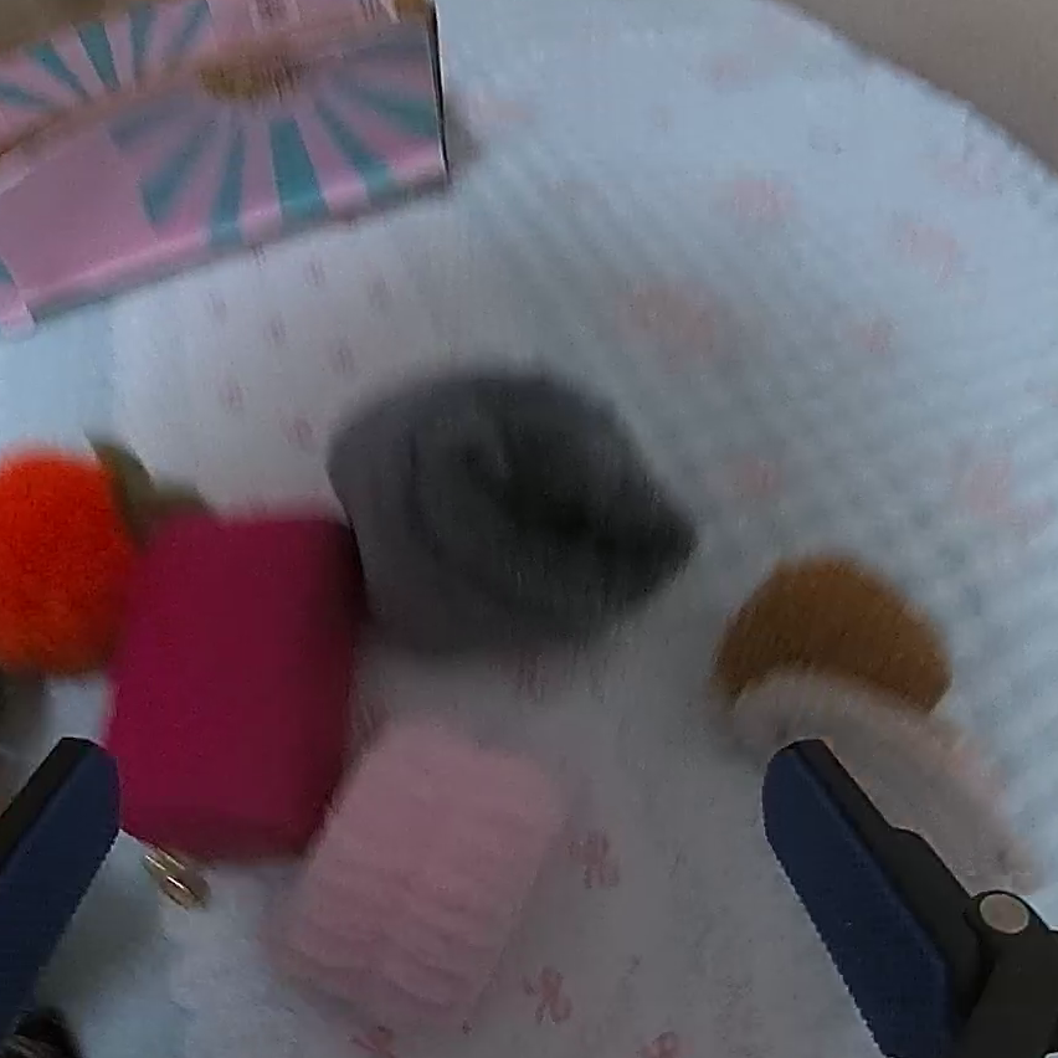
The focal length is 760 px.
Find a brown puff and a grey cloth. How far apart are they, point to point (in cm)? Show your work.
Brown puff: pixel (825, 616), depth ≈ 17.6 cm
Grey cloth: pixel (508, 515), depth ≈ 18.3 cm
Difference in the image plane ≈ 8.5 cm
Depth difference = 18.3 - 17.6 = 0.7 cm
Straight-line distance = sqrt(difference in the image plane^2 + depth difference^2) = sqrt(8.5^2 + 0.7^2) = 8.5 cm
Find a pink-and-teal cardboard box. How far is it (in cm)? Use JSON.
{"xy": [225, 112], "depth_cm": 29.4}
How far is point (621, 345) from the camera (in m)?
0.296
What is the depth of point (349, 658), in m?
0.223
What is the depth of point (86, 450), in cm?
30.1
